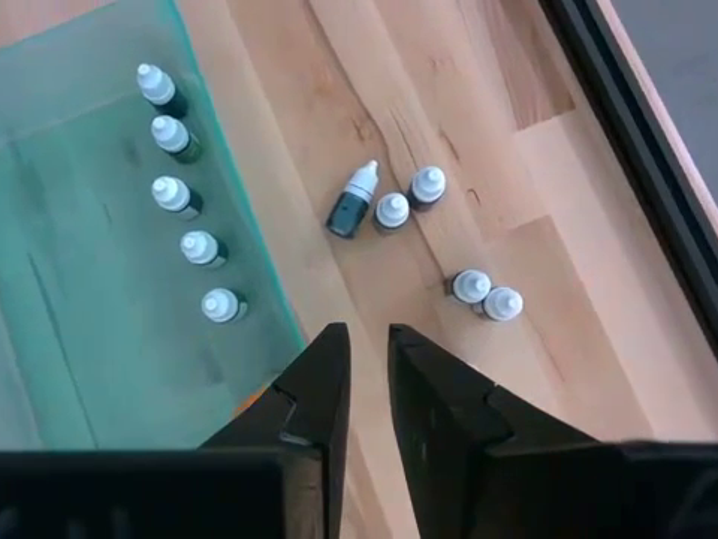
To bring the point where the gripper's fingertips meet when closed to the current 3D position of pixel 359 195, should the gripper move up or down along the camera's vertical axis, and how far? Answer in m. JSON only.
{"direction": "up", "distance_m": 0.061}

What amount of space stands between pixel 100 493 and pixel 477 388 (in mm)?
56

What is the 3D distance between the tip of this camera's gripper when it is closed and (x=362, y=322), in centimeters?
18.4

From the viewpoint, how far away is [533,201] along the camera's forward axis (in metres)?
0.303

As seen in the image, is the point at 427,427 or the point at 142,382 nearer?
the point at 427,427

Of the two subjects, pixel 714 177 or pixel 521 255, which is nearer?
pixel 521 255

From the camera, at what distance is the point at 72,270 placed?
0.954 ft

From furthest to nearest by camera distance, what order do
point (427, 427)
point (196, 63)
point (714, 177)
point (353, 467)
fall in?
point (714, 177), point (196, 63), point (353, 467), point (427, 427)

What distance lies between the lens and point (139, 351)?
0.287 m

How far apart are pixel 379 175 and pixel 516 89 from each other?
103 mm

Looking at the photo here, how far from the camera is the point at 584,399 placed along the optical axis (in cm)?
29.2

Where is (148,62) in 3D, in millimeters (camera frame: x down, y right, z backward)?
(-134, -136, -304)

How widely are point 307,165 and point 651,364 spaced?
237 mm

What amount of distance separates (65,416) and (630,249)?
14.01 inches

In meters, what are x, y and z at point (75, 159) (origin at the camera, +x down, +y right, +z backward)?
(-0.070, -0.180, -0.297)

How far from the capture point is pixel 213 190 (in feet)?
0.978

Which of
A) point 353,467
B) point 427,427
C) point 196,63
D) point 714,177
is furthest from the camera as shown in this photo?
point 714,177

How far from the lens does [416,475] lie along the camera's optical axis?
89 millimetres

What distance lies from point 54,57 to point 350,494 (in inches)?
13.10

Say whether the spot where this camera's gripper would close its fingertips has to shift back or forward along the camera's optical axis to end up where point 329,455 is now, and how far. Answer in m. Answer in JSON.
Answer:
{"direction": "back", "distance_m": 0.051}

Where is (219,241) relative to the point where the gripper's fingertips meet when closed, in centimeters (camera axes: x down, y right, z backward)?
(-3.4, -8.8, -17.8)

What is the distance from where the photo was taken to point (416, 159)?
0.304 m

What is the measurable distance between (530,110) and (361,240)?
0.439ft

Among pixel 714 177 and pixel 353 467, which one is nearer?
pixel 353 467

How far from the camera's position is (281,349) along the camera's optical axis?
0.290m

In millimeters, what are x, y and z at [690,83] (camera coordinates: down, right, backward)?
(-460, 816, -1236)

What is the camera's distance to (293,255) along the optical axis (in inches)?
11.65
